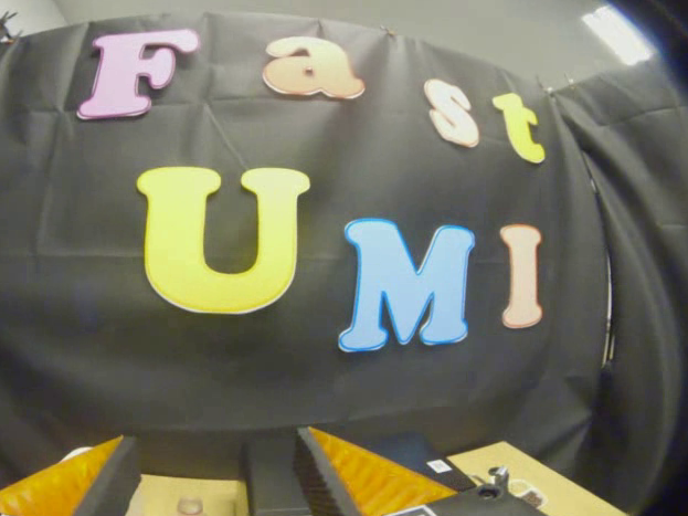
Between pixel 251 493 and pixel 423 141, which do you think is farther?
pixel 423 141

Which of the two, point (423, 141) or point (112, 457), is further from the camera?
point (423, 141)

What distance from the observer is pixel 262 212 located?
0.695 metres

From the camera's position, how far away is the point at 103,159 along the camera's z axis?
59.3cm

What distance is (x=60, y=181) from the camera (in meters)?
0.549

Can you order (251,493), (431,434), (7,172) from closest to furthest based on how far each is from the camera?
(251,493) < (7,172) < (431,434)

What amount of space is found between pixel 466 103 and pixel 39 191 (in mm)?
1197

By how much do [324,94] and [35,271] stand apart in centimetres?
81.0

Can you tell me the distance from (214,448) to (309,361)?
0.297 metres

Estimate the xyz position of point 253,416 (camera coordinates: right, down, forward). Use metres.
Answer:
(-0.165, 0.372, 0.650)

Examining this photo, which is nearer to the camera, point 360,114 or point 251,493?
point 251,493

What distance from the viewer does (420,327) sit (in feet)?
2.679

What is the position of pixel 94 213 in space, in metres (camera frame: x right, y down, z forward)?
(-0.486, -0.113, 0.572)

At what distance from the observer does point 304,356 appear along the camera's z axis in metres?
0.705

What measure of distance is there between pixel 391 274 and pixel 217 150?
1.588 feet

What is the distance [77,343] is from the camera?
20.63 inches

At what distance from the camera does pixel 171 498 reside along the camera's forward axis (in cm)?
49.8

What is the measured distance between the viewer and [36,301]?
0.494 m

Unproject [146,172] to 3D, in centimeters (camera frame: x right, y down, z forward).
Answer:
(-38.9, -21.0, 62.4)

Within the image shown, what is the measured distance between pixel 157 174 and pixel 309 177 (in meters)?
0.325

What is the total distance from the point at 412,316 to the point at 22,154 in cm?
99.4

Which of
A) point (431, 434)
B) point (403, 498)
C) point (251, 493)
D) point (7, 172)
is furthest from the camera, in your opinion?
point (431, 434)

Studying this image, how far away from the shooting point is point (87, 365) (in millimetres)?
527
